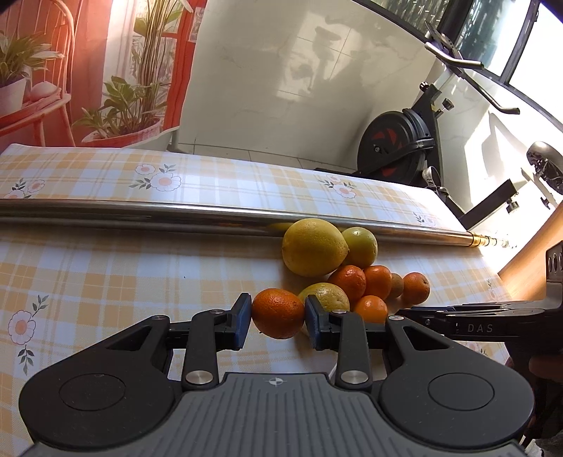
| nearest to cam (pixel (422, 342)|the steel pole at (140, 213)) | Pixel (422, 342). |
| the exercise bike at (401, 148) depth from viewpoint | 102.8 centimetres. |
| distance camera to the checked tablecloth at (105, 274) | 18.6 centimetres. |
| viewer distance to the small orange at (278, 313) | 13.0 centimetres. |
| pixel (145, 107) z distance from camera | 76.2 centimetres. |
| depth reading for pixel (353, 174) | 135.2 centimetres. |
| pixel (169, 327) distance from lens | 9.1 centimetres. |
